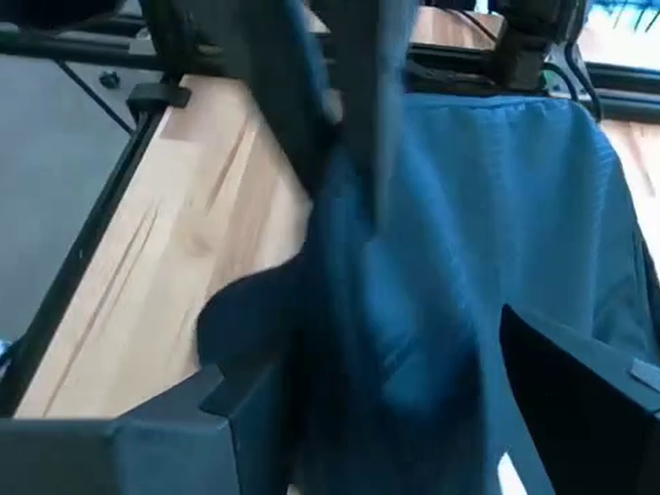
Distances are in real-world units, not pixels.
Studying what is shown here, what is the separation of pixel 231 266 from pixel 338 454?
28.7 centimetres

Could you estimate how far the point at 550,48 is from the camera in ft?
1.422

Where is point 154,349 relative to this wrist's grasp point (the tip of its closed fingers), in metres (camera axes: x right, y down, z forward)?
(-0.144, 0.053, 0.219)

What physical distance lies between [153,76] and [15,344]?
0.297m

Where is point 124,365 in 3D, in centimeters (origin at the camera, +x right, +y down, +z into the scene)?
(-14.1, 8.1, 32.0)

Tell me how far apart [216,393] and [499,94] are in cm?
49.6

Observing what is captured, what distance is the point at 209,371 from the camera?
2.86 inches

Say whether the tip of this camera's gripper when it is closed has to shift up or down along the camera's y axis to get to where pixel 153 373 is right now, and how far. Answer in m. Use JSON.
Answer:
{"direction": "down", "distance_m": 0.067}

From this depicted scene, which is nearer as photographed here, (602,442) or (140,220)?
(602,442)

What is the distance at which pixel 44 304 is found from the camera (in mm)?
344

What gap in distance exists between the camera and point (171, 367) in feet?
1.048

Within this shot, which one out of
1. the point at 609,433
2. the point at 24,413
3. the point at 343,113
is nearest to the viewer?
the point at 609,433

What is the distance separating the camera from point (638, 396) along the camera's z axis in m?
0.059

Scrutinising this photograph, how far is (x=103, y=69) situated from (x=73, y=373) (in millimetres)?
355

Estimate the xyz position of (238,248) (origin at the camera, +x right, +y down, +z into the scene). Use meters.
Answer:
(-0.074, 0.001, 0.376)

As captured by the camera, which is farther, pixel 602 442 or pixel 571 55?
pixel 571 55

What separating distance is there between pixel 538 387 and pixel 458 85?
0.459 metres

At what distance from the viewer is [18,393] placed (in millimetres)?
309

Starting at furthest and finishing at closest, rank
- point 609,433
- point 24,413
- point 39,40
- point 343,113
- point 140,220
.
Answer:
1. point 39,40
2. point 140,220
3. point 24,413
4. point 343,113
5. point 609,433

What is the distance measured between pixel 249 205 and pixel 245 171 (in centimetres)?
4.2

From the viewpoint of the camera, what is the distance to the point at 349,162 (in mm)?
90

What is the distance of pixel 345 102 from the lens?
8.6 cm

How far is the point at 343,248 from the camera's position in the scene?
88mm

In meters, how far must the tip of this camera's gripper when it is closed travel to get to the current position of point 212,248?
0.292

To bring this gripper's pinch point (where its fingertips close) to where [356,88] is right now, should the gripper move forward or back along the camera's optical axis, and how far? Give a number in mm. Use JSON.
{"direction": "back", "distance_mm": 24}

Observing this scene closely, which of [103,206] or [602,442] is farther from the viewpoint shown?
[103,206]

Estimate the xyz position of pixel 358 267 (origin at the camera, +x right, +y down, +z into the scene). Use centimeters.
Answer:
(0.6, 0.4, 8.9)
